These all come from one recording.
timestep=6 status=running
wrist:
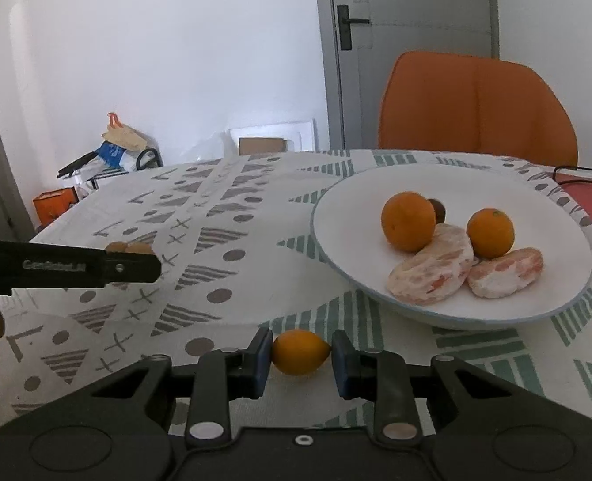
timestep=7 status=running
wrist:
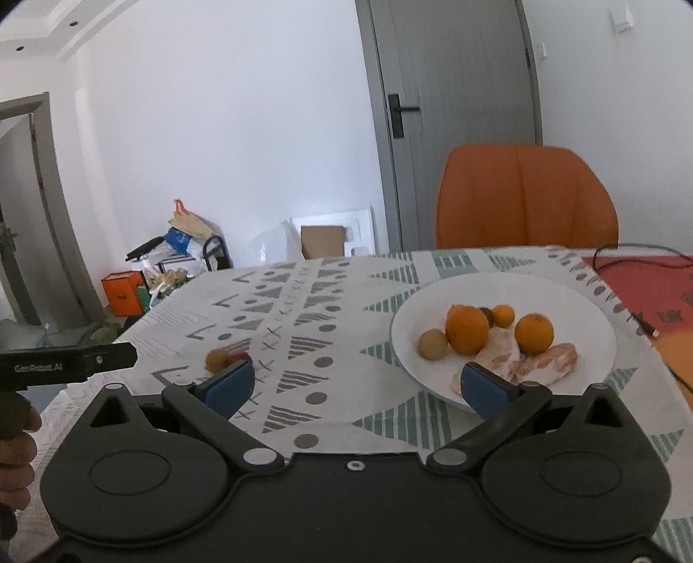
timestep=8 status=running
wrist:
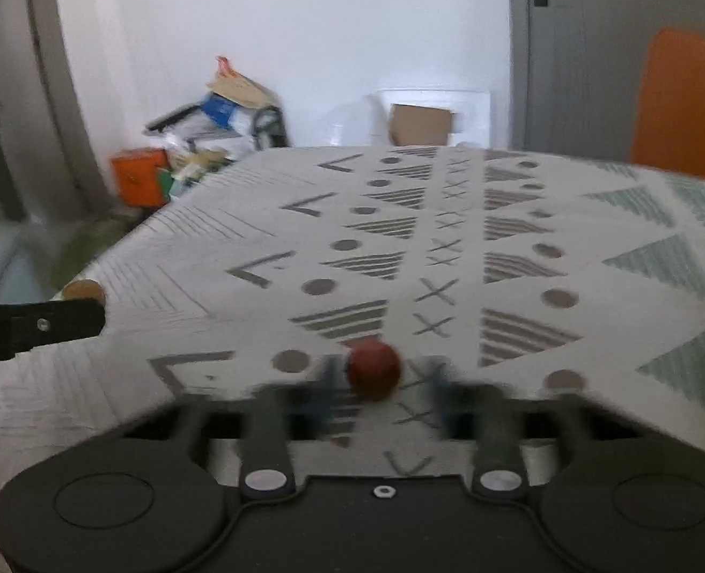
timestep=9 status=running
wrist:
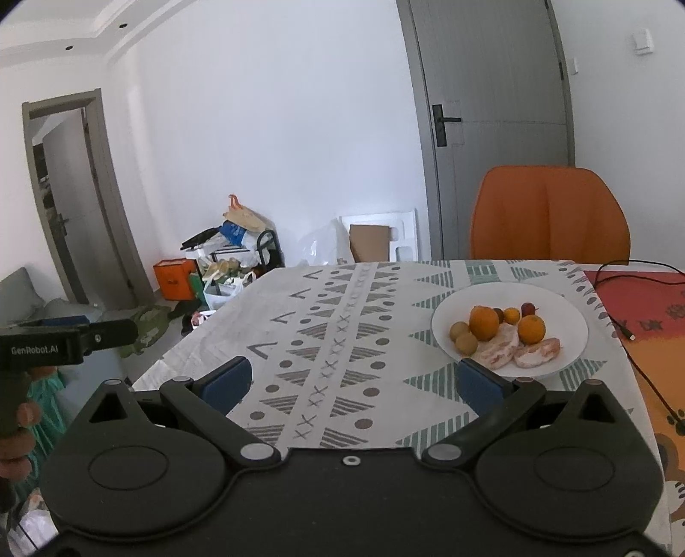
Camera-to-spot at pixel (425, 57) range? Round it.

Its depth is about 1.4 m.

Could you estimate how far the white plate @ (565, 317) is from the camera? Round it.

0.4 m or so.

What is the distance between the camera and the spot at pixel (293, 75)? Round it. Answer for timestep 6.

About 1.5 m from the camera.

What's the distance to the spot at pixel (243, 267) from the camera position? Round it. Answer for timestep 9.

Somewhere near 2.1 m.

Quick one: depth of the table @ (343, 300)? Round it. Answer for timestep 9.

Maybe 0.6 m.

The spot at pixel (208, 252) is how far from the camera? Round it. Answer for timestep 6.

Around 0.3 m.

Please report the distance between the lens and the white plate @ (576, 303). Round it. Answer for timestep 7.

Looks like 0.3 m.

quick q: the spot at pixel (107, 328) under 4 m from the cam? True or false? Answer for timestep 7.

True

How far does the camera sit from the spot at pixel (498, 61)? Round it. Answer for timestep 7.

Its depth is about 1.3 m.

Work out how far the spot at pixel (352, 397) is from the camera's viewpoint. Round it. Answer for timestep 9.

Depth: 0.4 m.

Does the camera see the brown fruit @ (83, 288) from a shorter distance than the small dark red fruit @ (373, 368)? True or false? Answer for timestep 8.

False

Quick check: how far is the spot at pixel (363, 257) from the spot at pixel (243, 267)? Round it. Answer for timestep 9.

I'd say 0.8 m.

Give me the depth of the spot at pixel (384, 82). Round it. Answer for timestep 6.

It's roughly 1.5 m from the lens.

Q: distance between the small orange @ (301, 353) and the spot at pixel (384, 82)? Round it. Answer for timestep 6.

Straight line: 1.6 m.

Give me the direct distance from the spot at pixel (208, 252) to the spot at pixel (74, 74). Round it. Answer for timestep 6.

Straight line: 2.2 m.

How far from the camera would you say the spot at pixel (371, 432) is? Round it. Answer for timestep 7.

Somewhere near 0.2 m.

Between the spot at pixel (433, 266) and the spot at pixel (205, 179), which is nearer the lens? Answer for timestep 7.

the spot at pixel (433, 266)

